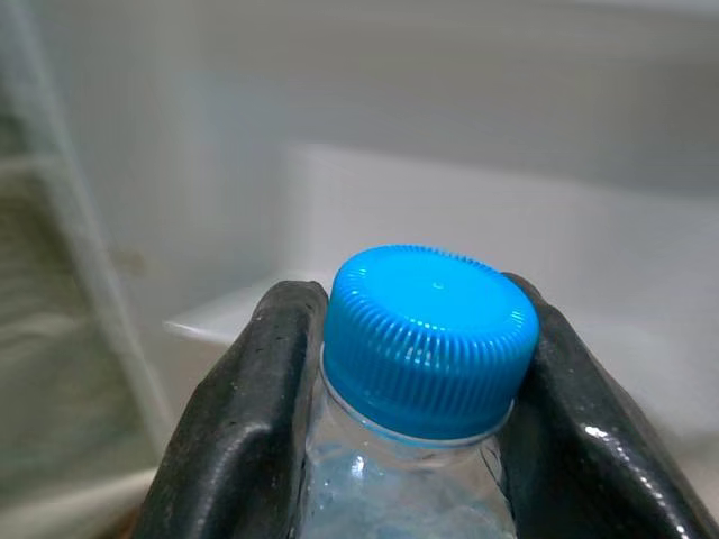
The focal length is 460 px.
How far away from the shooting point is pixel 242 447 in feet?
0.183

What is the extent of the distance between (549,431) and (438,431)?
0.015 meters

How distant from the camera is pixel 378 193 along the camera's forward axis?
0.882 feet

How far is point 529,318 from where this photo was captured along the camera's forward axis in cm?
6.9

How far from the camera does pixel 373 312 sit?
0.063m

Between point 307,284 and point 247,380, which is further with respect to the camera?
point 307,284

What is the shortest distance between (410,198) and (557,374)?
21.0cm

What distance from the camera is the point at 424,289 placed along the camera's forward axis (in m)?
0.069

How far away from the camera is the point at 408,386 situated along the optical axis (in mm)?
60

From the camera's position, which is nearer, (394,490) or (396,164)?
(394,490)

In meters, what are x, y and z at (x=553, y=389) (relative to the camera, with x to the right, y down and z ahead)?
(0.026, 0.017, 0.062)

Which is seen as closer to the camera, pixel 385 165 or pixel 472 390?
pixel 472 390

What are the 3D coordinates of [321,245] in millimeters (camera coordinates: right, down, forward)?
(-25, -13, 300)

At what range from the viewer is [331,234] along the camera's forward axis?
293 mm

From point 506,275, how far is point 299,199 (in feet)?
0.698

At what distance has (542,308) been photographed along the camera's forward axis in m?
0.078

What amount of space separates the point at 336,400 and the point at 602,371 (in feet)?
0.130

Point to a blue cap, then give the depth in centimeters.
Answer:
[433,337], 5.9 centimeters
